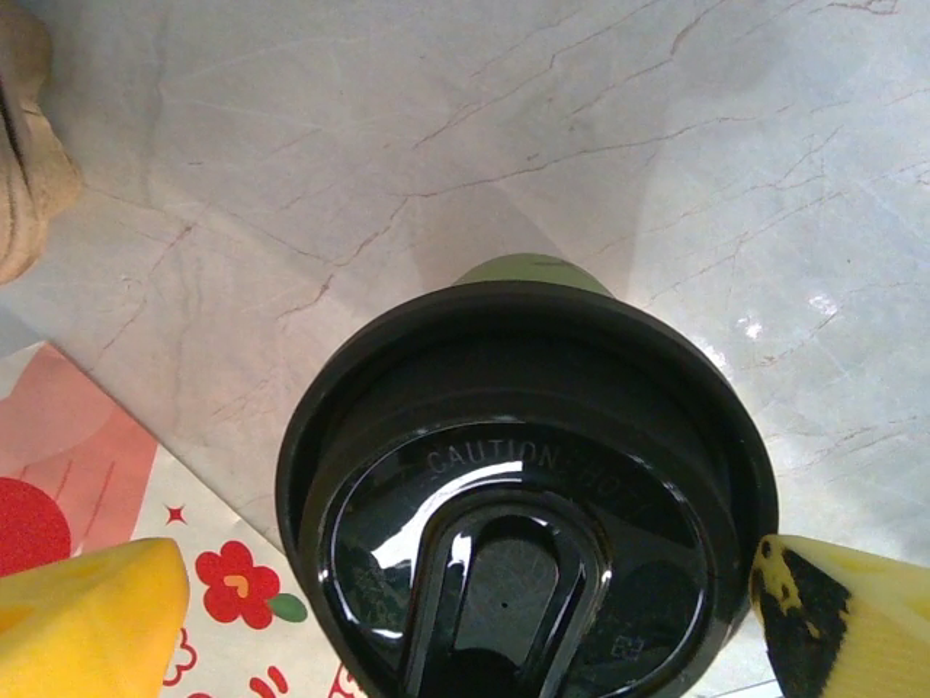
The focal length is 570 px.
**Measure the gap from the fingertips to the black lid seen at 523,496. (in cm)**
1.9

